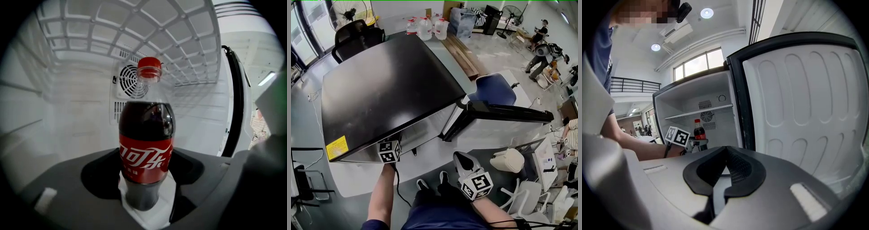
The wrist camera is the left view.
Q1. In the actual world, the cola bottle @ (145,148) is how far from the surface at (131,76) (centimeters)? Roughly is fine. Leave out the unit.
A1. 14

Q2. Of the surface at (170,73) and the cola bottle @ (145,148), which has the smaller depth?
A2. cola bottle @ (145,148)

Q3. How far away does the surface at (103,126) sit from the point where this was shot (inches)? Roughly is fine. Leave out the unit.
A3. 5

